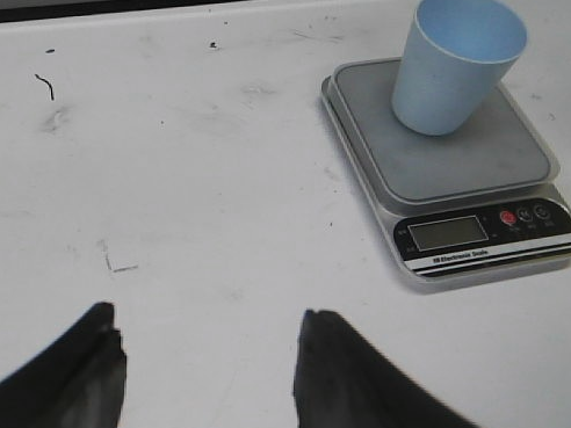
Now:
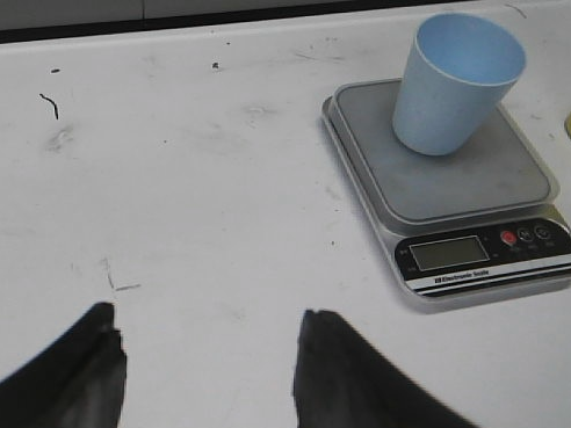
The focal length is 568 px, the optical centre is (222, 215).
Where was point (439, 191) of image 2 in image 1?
[438, 171]
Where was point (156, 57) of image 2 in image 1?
[152, 37]
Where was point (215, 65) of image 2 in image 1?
[212, 45]
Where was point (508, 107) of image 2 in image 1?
[509, 86]
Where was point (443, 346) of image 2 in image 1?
[442, 326]
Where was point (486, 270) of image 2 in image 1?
[485, 250]
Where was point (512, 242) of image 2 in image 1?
[511, 222]
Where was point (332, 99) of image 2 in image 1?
[331, 78]
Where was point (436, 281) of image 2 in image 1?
[435, 261]
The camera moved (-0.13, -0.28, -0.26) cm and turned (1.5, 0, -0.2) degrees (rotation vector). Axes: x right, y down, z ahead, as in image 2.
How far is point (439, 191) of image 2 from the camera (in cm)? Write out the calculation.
Match in image 1: (438, 171)
Lens distortion: small
With the camera's turn undone = (438, 171) rotated by (-1.5, 0, 0.2) degrees = (438, 187)
Disparity in y = 187 - 191 = -4 px, too small to triangulate
Estimated depth ≈ 41.9 cm
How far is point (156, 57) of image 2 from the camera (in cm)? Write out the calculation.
Match in image 1: (152, 37)
Lens distortion: small
With the camera's turn undone = (152, 37) rotated by (-1.5, 0, 0.2) degrees = (153, 53)
Disparity in y = 53 - 57 = -4 px, too small to triangulate
Estimated depth ≈ 53.9 cm
